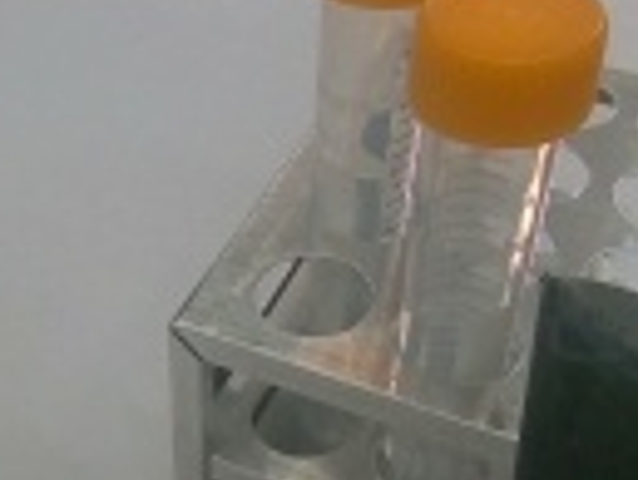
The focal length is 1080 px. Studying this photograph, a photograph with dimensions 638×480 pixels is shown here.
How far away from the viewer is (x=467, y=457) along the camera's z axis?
0.168 metres

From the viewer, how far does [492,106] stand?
0.411 feet

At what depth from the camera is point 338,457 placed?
0.187 m

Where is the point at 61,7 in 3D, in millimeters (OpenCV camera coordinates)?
(-92, -83, 383)

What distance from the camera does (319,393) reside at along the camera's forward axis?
0.165 meters

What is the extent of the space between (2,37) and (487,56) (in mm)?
278

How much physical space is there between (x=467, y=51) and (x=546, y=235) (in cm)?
7.0

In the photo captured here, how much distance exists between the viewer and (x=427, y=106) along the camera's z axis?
0.130 m

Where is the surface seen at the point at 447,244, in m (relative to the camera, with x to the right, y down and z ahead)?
(0.016, 0.001, 0.145)

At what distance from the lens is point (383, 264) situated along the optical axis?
179 mm

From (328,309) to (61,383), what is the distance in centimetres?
9.9

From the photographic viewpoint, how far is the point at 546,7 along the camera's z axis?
12.9cm

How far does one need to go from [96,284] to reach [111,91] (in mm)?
89

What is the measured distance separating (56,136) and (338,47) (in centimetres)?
18.2

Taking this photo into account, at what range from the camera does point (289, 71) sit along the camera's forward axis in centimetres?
35.9

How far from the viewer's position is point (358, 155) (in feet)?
0.570

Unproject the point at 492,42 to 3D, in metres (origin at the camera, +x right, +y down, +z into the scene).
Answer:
(0.018, -0.021, 0.125)
